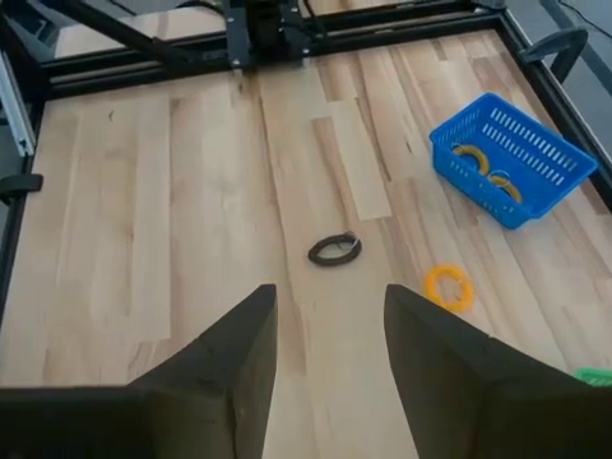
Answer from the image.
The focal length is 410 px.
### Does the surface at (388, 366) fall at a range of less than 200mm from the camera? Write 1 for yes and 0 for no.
0

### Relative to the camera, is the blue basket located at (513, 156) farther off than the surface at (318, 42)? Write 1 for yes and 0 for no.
0

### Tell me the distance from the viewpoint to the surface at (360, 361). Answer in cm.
42.3cm

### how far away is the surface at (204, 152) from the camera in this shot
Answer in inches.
22.4in

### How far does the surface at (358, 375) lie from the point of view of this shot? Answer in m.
0.416m

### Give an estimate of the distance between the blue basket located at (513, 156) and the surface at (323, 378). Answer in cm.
36.7cm

